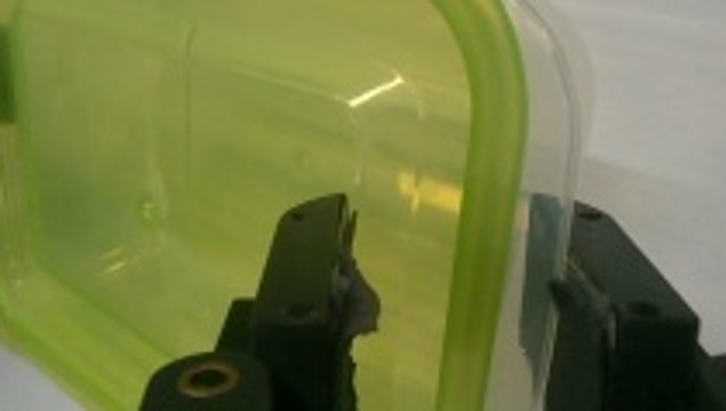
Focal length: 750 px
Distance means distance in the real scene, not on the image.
The spot at pixel (672, 226) and the spot at pixel (585, 29): distance?
Answer: 51 mm
I want to know how far the spot at pixel (710, 184) is from the camera.
Answer: 147 mm
the depth at the spot at pixel (620, 56)?
Answer: 164 mm
How distant is the spot at pixel (710, 184) from the spot at pixel (236, 392)?
Answer: 114 mm
Can you tell how far the spot at pixel (617, 129) is from the camera?
Answer: 160 mm
